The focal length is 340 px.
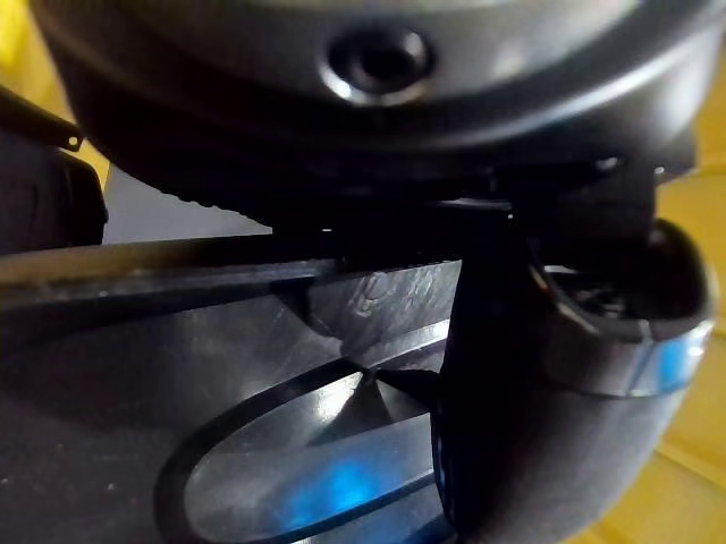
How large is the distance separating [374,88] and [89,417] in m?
0.08

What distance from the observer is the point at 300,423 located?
0.09 metres

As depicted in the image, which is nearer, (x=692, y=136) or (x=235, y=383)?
(x=692, y=136)

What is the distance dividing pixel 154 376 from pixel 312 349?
31 millimetres

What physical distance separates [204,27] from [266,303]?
45 millimetres

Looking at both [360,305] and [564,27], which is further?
[360,305]

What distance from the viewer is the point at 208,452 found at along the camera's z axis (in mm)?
77

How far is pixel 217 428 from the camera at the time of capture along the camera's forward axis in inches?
2.97

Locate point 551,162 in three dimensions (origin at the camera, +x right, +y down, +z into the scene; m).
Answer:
(0.025, -0.019, 0.049)

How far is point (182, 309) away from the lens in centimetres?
6.2

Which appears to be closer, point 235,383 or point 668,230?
point 668,230

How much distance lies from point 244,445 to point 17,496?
4.2 cm

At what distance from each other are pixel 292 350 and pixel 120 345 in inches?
1.23

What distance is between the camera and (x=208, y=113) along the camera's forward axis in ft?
0.15

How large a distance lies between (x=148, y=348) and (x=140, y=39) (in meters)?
0.05

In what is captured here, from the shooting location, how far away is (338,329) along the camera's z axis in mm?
81

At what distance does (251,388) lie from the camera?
7.5 cm

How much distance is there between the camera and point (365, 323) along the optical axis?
0.08 meters

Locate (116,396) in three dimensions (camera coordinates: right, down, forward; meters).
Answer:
(-0.050, 0.020, 0.064)

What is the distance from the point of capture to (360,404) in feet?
0.30

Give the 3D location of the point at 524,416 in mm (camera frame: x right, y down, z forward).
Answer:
(26, 22, 59)
